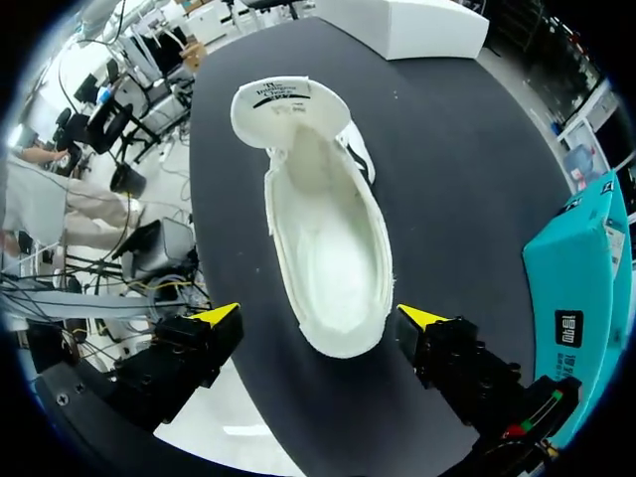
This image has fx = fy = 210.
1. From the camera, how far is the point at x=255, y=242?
24.0 cm
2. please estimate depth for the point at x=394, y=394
18.2 cm
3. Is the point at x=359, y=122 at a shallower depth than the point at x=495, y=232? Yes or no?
no
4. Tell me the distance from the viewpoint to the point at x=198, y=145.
29.3 cm
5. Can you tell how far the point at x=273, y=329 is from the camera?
21.6 cm
